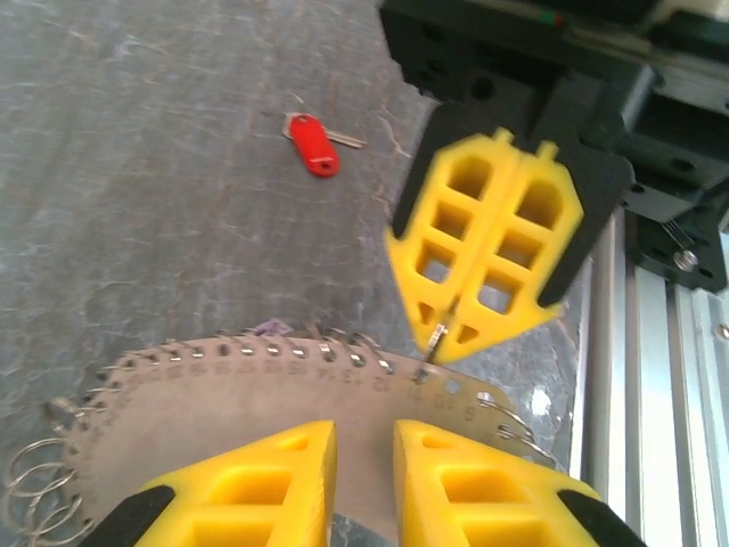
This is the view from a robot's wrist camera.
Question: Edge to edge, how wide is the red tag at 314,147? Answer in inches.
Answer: Somewhere near 0.9 inches.

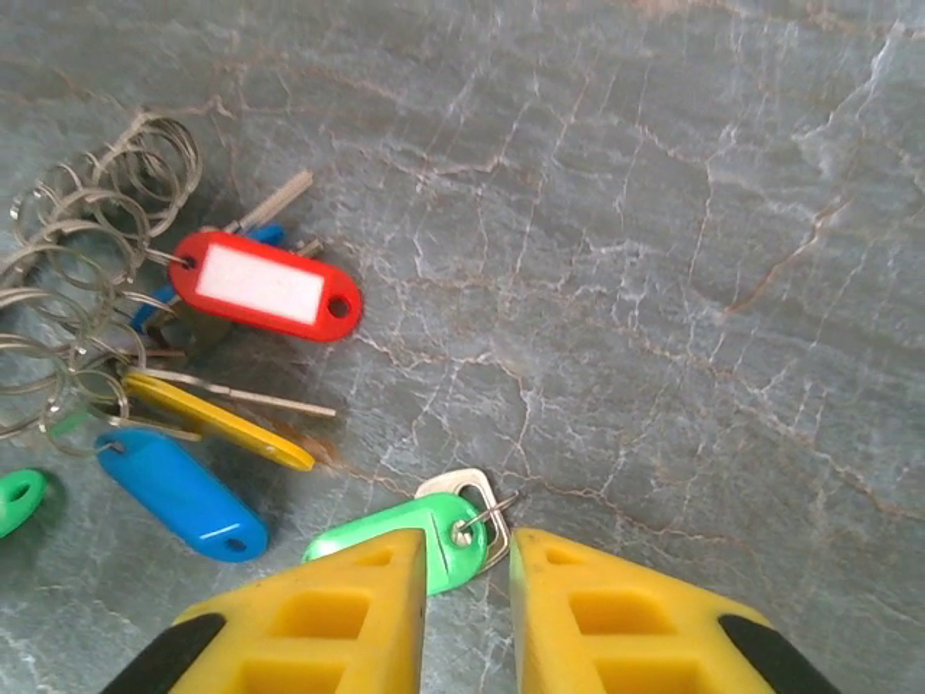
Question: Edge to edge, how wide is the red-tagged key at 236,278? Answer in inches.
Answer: Somewhere near 0.8 inches.

